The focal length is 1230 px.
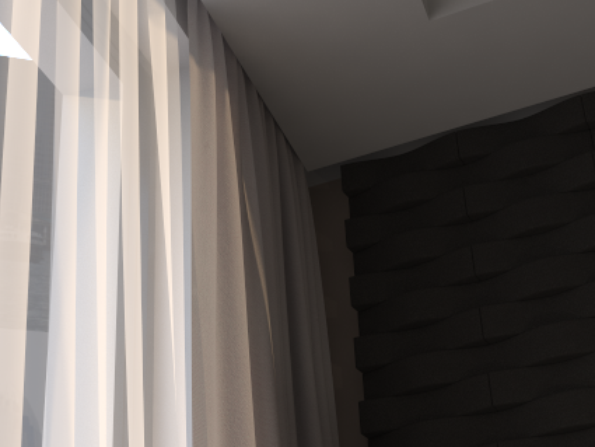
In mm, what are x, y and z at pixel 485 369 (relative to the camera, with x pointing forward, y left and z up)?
(3487, -531, -411)

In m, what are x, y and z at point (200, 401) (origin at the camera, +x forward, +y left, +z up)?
(2.70, 0.21, -0.39)

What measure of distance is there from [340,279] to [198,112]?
1008 millimetres

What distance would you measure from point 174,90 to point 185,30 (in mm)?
404

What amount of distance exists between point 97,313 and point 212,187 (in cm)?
77

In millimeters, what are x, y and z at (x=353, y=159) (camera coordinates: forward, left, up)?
(4056, -186, 214)

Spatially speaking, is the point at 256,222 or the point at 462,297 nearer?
the point at 256,222

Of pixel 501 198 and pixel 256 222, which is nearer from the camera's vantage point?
pixel 256 222

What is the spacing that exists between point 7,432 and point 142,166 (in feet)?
3.28

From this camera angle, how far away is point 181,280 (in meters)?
2.82

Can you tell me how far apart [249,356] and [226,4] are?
930mm

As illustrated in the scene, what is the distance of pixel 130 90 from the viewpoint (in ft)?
8.69

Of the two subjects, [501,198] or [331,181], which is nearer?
[501,198]

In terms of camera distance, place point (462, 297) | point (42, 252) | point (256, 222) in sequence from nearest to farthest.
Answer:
1. point (42, 252)
2. point (256, 222)
3. point (462, 297)

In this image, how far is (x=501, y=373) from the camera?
3417mm

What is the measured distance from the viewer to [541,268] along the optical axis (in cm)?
348

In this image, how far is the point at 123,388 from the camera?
237cm

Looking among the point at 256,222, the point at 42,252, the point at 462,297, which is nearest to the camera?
the point at 42,252

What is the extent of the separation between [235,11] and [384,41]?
43cm

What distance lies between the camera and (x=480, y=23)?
334 cm

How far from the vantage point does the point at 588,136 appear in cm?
364

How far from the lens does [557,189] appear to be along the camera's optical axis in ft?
11.8

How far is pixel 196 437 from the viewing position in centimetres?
265
